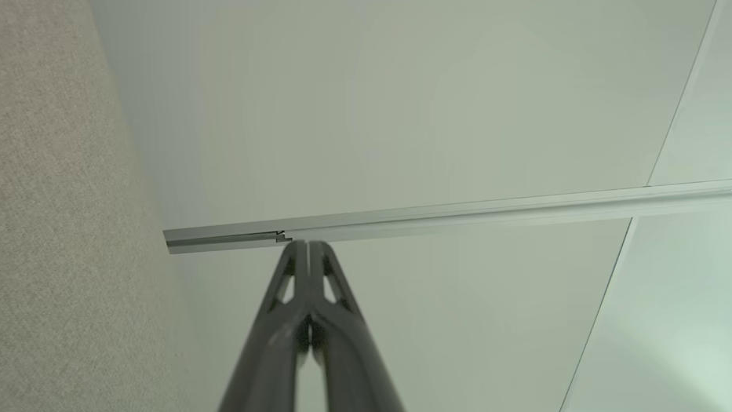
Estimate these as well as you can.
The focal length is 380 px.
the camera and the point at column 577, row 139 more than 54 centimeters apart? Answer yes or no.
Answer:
yes
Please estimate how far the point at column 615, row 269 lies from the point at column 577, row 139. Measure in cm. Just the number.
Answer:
41.0
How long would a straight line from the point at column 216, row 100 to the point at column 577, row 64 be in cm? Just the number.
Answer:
65.8
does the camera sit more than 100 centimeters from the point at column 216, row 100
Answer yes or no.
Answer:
no
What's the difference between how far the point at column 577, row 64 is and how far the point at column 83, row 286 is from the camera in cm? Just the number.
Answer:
52.0
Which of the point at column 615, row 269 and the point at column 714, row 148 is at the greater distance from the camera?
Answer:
point at column 615, row 269
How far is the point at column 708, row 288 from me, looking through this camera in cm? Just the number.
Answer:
114.8
